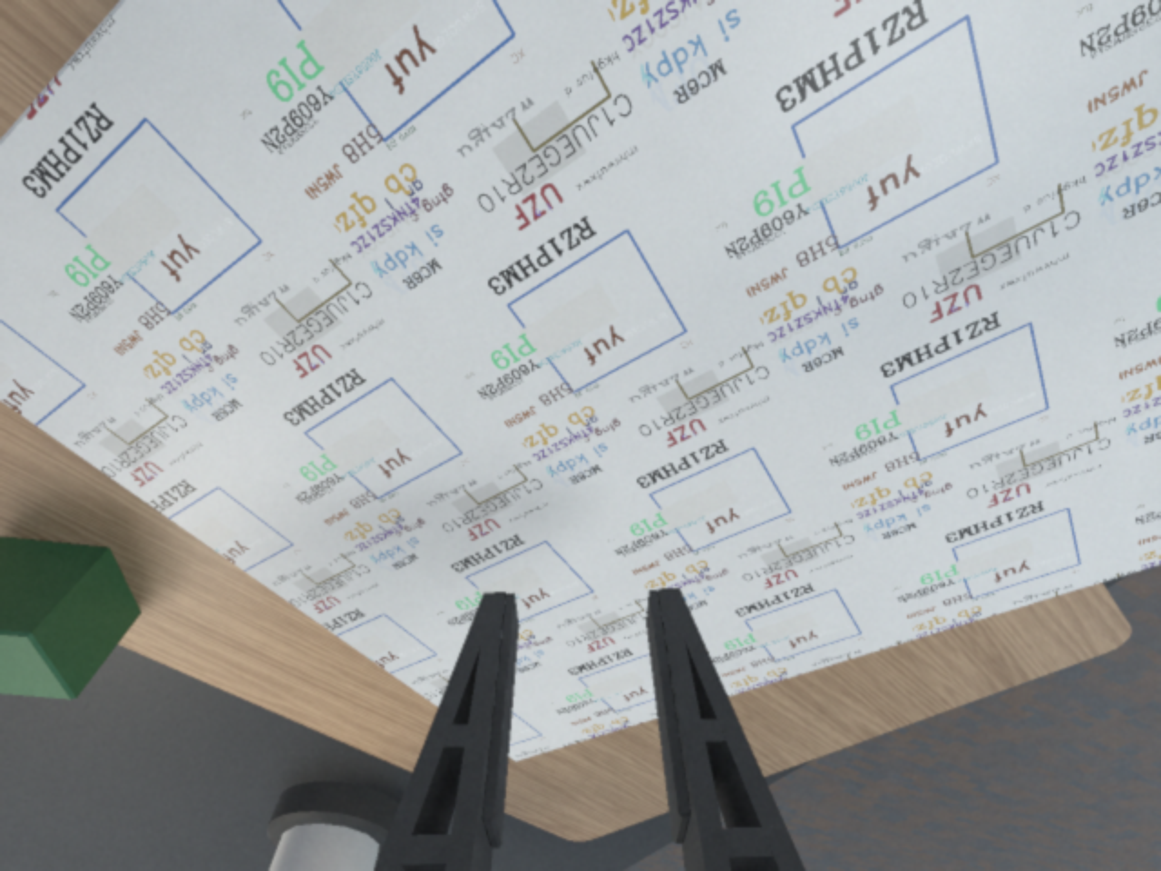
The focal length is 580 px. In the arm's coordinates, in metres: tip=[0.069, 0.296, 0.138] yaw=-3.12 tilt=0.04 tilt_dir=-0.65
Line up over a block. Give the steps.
Block: at (58, 616)
Going straight down, the gripper lands at: (584, 484)
Gap right in the image: about -0.215 m
Gap up in the image: about -0.097 m
Image right, in the arm's axes = (cos(yaw), sin(yaw)) = (cos(-3.12), sin(-3.12)) = (-1.000, -0.022)
Image up, in the arm's axes = (-sin(yaw), cos(yaw)) = (0.022, -1.000)
Move = gap right * image right + gap up * image up = -0.215 * (-1.000, -0.022) + (-0.097) * (0.022, -1.000) = (0.213, 0.102) m
Target = tip + move = (0.069, 0.296) + (0.213, 0.102) = (0.282, 0.398) m
Length of the move = sqrt(0.213^2 + 0.102^2) = 0.236 m
Lined up to begin with (within 0.02 m)? 0.236 >= 0.02, so no
